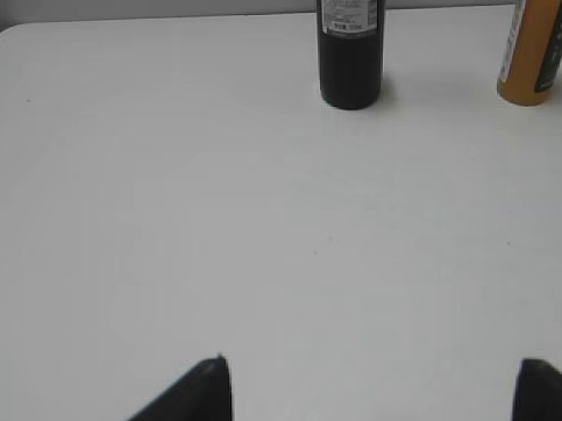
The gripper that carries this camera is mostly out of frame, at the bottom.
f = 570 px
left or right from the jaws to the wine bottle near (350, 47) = left
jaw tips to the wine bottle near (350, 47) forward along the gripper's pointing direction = 44.4 centimeters
